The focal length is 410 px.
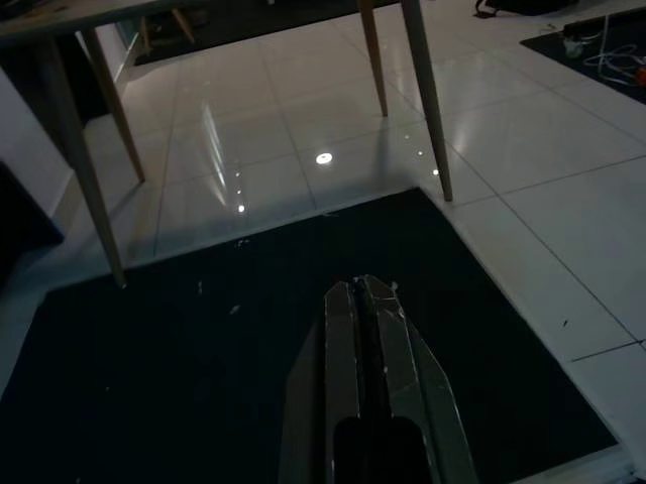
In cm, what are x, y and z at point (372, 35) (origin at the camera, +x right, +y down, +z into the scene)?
(15.4, -71.1, 142.5)

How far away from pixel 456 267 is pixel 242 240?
627mm

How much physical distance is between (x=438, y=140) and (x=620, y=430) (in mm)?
769

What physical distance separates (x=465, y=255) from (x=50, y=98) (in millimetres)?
1061

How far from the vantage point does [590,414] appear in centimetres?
78.0

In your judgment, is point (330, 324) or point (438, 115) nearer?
point (330, 324)

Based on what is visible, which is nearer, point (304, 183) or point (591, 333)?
point (591, 333)

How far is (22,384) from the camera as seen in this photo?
40.39 inches

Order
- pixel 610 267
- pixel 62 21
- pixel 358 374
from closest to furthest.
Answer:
pixel 358 374, pixel 62 21, pixel 610 267

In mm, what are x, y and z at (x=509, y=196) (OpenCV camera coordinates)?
(541, -136, 1237)

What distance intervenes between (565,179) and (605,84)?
66.9cm

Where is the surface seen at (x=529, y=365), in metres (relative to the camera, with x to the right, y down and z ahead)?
(0.416, 0.257, 0.856)

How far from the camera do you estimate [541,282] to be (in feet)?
3.292

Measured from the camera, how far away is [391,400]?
0.223ft

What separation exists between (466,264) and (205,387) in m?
0.703

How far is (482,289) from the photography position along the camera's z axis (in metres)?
1.005

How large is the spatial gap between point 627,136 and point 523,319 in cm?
86.4

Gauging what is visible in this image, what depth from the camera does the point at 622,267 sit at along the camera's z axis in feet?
3.291

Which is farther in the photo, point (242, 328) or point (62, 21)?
point (242, 328)

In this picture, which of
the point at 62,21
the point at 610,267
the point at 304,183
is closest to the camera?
the point at 62,21

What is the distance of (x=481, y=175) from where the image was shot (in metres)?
1.322

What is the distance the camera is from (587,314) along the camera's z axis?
3.061 feet

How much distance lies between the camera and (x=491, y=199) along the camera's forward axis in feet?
4.069
